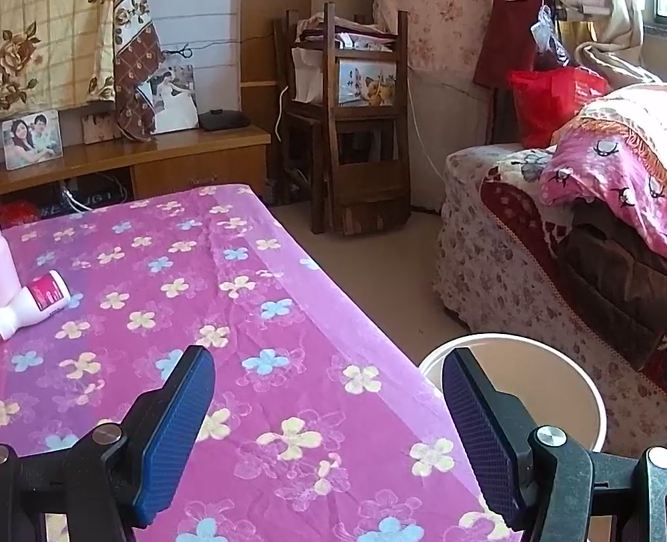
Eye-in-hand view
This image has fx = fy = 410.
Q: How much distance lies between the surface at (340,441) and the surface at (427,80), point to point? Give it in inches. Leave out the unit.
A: 65.0
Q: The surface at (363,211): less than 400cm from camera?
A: yes
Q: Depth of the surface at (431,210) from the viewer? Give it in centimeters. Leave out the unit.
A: 186.3
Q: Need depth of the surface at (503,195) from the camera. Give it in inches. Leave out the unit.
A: 32.6
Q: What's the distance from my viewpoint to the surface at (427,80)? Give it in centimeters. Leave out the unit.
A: 160.2
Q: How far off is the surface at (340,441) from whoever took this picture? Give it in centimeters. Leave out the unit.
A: 32.0
